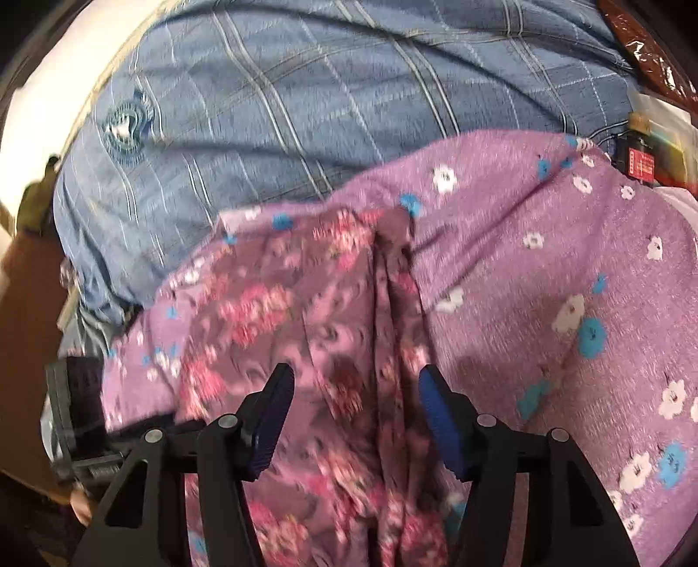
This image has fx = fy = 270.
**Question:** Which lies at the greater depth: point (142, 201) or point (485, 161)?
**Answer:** point (142, 201)

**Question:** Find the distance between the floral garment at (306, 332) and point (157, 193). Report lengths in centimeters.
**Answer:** around 35 cm

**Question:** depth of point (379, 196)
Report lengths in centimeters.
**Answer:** around 24 cm

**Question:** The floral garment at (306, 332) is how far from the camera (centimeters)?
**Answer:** around 17 cm

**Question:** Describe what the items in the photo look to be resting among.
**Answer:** They are in a pile of loosely spread, overlapping fabrics.

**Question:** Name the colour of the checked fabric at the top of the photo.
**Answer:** The checked fabric is blue with pale lines.

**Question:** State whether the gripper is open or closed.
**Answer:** It is open.

